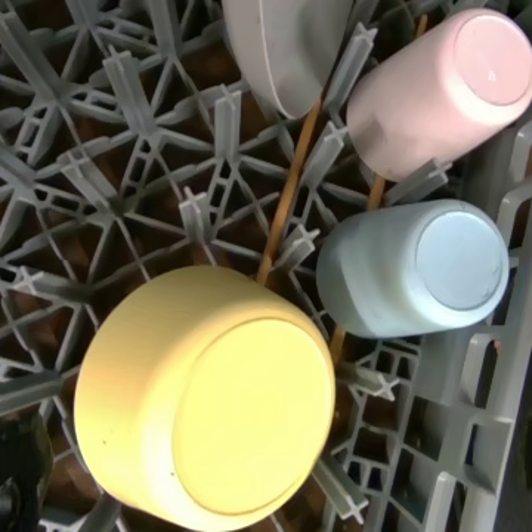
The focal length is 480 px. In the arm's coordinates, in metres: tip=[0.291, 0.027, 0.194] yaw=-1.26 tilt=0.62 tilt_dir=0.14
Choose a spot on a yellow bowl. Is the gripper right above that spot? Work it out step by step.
Yellow bowl: pixel (204, 396)
Going straight down, the gripper lands at: (256, 389)
Offset right in the picture ≈ -0.019 m
Offset up in the picture ≈ -0.001 m
Picture right, in the arm's axes = (cos(yaw), sin(yaw)) = (cos(-1.26), sin(-1.26)) = (0.306, -0.952)
Picture up, in the arm's axes = (-sin(yaw), cos(yaw)) = (0.952, 0.306)
Move = offset right * picture right + offset up * picture up = -0.019 * (0.306, -0.952) + (-0.001) * (0.952, 0.306) = (-0.007, 0.018) m
New position = tip + move = (0.291, 0.027) + (-0.007, 0.018) = (0.284, 0.045) m
Length of the move = sqrt((-0.007)^2 + 0.018^2) = 0.019 m
Lined up (within 0.02 m)? 0.019 < 0.02, so yes
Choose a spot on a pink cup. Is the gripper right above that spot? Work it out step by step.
Pink cup: pixel (441, 96)
Going straight down, the gripper lands at: (256, 389)
Offset right in the picture ≈ 0.085 m
Offset up in the picture ≈ 0.132 m
Picture right, in the arm's axes = (cos(yaw), sin(yaw)) = (cos(-1.26), sin(-1.26)) = (0.306, -0.952)
Picture up, in the arm's axes = (-sin(yaw), cos(yaw)) = (0.952, 0.306)
Move = offset right * picture right + offset up * picture up = 0.085 * (0.306, -0.952) + 0.132 * (0.952, 0.306) = (0.152, -0.041) m
New position = tip + move = (0.291, 0.027) + (0.152, -0.041) = (0.443, -0.014) m
Length of the move = sqrt(0.152^2 + (-0.041)^2) = 0.157 m
Lined up (within 0.02 m)? 0.157 >= 0.02, so no
